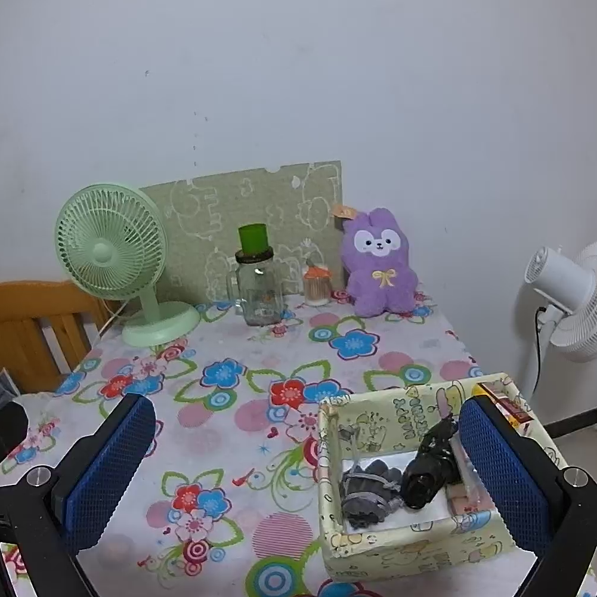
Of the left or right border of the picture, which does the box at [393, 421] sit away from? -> left
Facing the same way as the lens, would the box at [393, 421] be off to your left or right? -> right
